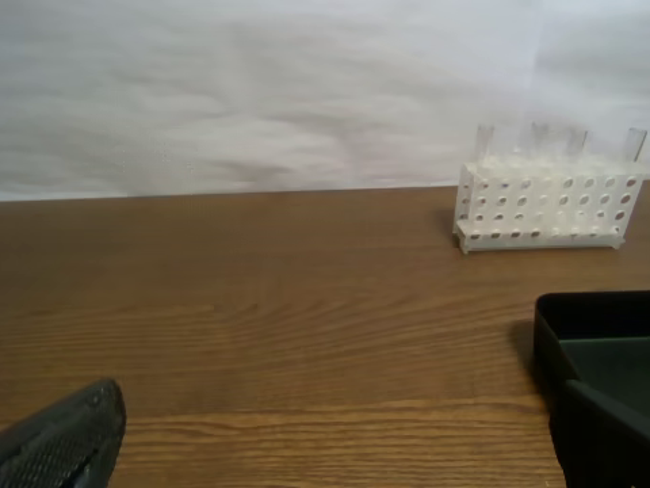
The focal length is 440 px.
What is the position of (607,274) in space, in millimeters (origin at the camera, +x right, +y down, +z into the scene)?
(288, 31, 436)

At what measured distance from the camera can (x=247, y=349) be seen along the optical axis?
1.178 ft

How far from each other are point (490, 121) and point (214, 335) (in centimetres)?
46.0

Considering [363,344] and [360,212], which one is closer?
[363,344]

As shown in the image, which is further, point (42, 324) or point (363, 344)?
point (42, 324)

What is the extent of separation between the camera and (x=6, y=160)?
612mm

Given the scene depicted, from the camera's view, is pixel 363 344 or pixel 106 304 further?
pixel 106 304

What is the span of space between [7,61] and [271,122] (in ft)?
1.08

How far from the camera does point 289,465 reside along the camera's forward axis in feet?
0.88

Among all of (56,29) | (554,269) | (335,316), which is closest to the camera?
(335,316)

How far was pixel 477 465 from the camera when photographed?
0.26 meters

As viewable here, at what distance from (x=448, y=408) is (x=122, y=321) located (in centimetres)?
28.6

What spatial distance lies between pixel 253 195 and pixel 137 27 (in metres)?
0.25

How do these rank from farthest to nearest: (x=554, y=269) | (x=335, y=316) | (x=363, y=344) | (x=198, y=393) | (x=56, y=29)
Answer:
(x=56, y=29)
(x=554, y=269)
(x=335, y=316)
(x=363, y=344)
(x=198, y=393)

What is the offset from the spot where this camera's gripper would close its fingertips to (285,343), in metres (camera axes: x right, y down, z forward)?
(-0.035, 0.046, 0.267)

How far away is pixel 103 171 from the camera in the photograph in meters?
0.62

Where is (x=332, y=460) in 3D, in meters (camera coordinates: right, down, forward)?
(0.005, 0.135, 0.272)

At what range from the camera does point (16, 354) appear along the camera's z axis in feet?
1.19

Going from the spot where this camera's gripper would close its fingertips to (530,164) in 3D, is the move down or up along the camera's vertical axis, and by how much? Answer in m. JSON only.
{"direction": "up", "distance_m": 0.121}

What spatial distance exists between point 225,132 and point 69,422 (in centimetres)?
55.6

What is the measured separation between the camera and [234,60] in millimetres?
550

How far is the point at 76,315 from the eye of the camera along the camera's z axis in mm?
404

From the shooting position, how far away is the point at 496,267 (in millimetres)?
451

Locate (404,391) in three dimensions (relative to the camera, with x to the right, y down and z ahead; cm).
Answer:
(5.8, 10.7, 31.7)

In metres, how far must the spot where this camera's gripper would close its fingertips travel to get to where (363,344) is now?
0.27

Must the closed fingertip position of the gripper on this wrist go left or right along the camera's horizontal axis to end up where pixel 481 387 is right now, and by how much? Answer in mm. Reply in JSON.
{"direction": "right", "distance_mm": 112}

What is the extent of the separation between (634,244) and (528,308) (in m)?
0.20
